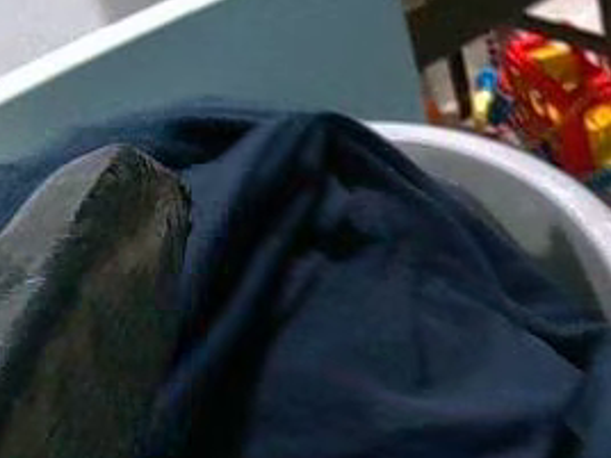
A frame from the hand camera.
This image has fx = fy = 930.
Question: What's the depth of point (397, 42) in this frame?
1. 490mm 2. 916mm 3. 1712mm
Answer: 1.

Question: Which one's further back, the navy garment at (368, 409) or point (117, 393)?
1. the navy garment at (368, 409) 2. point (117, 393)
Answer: 1.

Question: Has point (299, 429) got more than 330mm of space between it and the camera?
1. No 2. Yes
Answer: 1.

